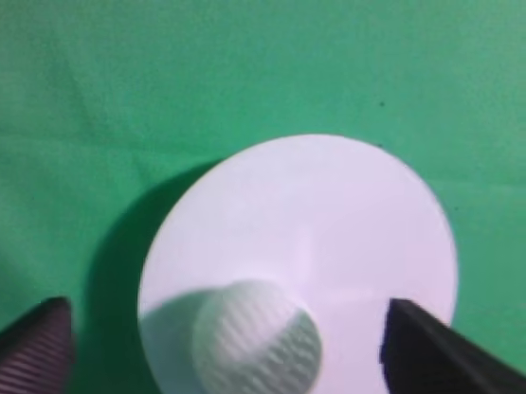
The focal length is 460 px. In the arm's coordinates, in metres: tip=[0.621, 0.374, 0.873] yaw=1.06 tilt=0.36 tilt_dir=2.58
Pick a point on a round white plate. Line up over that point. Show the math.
Round white plate: pixel (336, 218)
Spot straight below the gripper: (227, 299)
Gap right in the picture ≈ 0.040 m
Gap up in the picture ≈ 0.029 m
Picture right, in the arm's axes = (cos(yaw), sin(yaw)) = (cos(1.06), sin(1.06)) = (0.489, 0.872)
Picture up, in the arm's axes = (-sin(yaw), cos(yaw)) = (-0.872, 0.489)
Move = gap right * picture right + gap up * picture up = 0.040 * (0.489, 0.872) + 0.029 * (-0.872, 0.489) = (-0.006, 0.049) m
Target = tip + move = (0.621, 0.374) + (-0.006, 0.049) = (0.615, 0.423) m
Length of the move = sqrt((-0.006)^2 + 0.049^2) = 0.049 m
Lined up before moving (within 0.02 m)? 0.049 >= 0.02, so no
